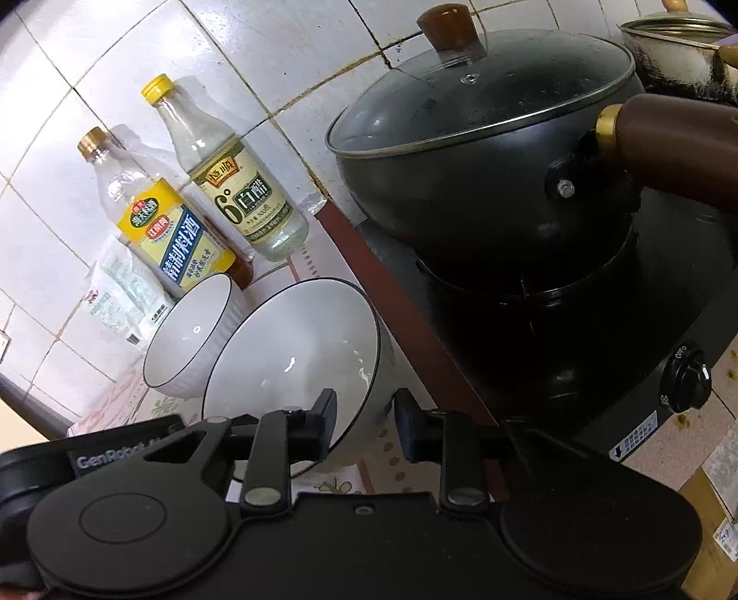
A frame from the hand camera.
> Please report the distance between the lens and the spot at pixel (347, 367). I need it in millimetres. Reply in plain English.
The estimated depth of the spot at pixel (347, 367) from the camera is 171 millimetres.
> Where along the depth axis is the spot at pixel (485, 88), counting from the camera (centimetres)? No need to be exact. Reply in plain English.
The spot at pixel (485, 88) lies at roughly 14 centimetres from the camera.
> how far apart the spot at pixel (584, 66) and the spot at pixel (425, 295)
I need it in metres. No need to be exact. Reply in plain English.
The estimated distance from the spot at pixel (425, 295) to the spot at pixel (584, 66) is 0.22 metres.
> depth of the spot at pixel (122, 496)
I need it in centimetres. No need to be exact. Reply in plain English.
From the lens, the spot at pixel (122, 496) is about 5 centimetres away.
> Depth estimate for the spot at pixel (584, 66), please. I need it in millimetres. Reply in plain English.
Measured from the camera, the spot at pixel (584, 66) is 124 millimetres away.
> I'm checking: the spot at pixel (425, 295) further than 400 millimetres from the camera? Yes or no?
No.
